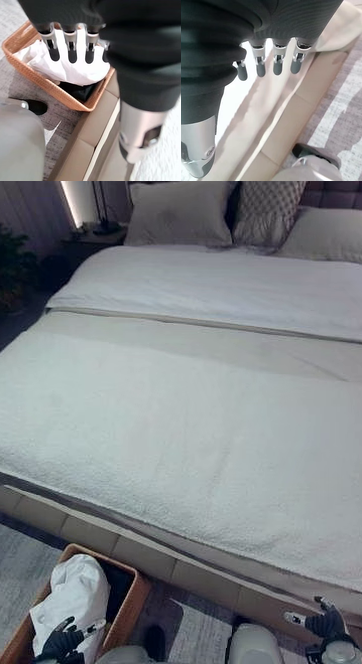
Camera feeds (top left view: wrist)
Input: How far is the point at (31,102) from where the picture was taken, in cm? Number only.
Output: 58.2
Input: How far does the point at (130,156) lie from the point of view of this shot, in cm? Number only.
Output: 11.0
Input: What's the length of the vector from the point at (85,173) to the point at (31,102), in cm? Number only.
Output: 40.6
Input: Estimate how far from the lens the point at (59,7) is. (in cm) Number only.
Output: 6.9
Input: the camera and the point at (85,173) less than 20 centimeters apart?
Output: No.
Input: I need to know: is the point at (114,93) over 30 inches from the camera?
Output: No.
